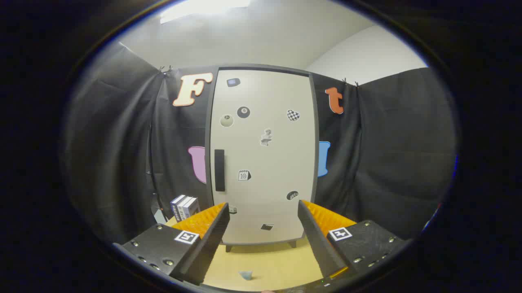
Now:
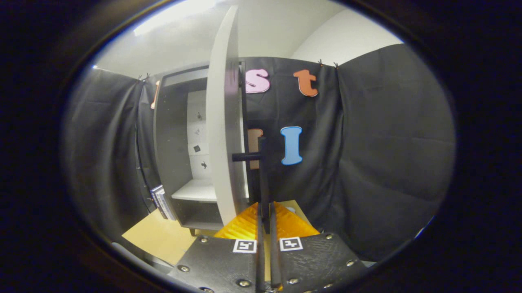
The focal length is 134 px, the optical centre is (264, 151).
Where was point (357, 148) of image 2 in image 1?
[372, 162]
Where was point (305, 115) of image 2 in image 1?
[333, 131]
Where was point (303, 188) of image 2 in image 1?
[326, 197]
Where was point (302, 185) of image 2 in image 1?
[325, 194]
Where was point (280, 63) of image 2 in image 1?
[314, 78]
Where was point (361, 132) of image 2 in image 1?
[376, 148]
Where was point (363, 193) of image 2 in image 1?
[376, 200]
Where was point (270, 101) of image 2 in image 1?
hidden
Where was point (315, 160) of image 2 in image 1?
[338, 173]
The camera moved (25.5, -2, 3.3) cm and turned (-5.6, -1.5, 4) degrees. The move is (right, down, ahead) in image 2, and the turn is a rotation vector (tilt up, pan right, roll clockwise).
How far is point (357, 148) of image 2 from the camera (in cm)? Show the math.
In image 1: (372, 162)
Lens distortion: too large to triangulate
Estimated depth ≈ 76.0 cm
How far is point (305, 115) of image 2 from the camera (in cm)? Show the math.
In image 1: (333, 131)
Lens distortion: too large to triangulate
Estimated depth ≈ 84.4 cm
